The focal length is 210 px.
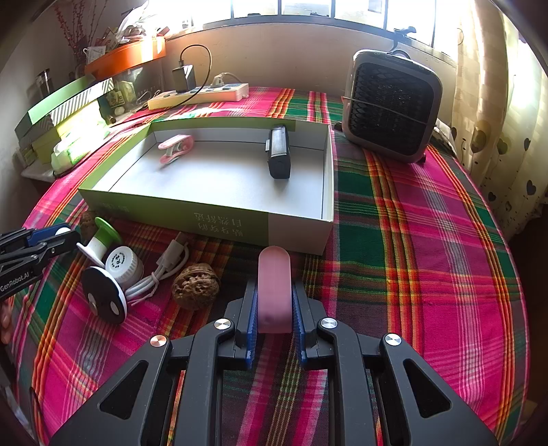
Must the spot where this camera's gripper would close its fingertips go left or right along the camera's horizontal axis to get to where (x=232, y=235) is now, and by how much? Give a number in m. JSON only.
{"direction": "left", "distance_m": 0.029}

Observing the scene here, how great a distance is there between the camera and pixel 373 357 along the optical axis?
62mm

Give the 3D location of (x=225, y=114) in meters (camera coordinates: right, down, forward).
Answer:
(-0.079, -0.196, 0.312)

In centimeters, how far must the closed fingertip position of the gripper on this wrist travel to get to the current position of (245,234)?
4.0

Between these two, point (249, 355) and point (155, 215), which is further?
point (155, 215)

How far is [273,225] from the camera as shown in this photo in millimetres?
126

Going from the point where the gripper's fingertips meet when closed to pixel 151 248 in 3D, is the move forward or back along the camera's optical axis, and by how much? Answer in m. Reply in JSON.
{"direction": "forward", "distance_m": 0.019}

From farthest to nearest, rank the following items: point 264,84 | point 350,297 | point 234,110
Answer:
point 264,84 > point 234,110 > point 350,297

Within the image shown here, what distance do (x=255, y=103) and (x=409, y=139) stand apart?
29.3cm

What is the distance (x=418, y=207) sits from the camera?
178 mm

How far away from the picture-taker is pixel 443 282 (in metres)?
0.125

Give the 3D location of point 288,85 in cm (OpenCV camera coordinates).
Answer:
(4.5, -40.2, 49.0)

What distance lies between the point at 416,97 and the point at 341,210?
0.162 m

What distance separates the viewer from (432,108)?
0.153 m

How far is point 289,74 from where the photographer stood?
0.464m

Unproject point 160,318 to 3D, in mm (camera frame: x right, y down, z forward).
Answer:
(-73, 57, 114)

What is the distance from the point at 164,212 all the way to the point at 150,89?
628 millimetres

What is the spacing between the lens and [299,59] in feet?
1.389

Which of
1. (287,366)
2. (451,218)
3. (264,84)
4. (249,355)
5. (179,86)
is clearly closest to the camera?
(249,355)

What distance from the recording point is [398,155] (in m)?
0.216

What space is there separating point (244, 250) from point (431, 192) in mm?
221

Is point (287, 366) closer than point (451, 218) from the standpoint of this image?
Yes

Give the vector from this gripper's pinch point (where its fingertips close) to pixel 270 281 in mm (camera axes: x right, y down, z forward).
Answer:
(-2, -10, -21)

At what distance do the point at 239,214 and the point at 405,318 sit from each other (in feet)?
0.424

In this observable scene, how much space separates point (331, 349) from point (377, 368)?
2.1 cm

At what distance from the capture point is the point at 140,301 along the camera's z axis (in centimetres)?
11.9

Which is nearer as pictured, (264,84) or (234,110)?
(234,110)
